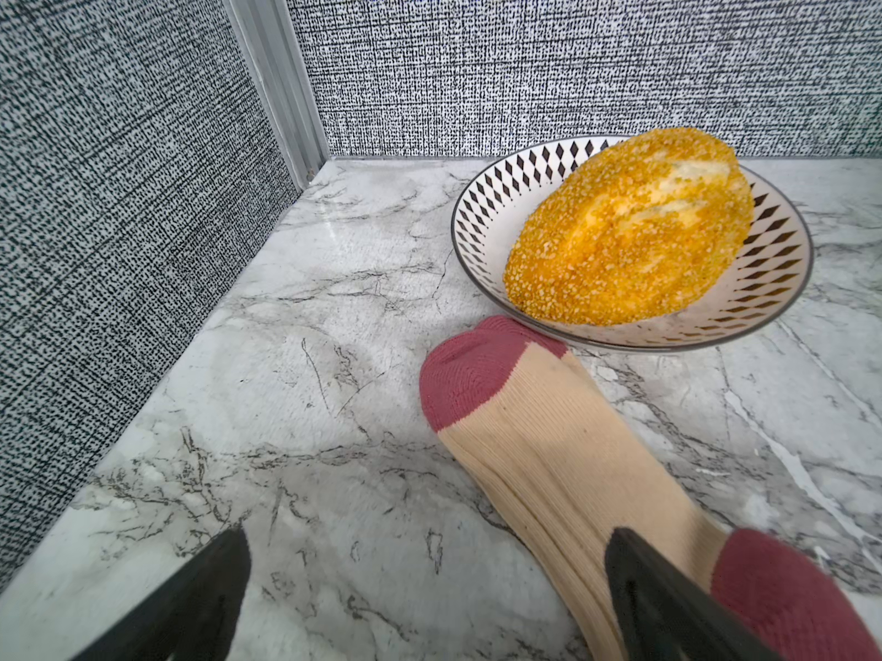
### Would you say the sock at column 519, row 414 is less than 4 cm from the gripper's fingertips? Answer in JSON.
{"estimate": false}

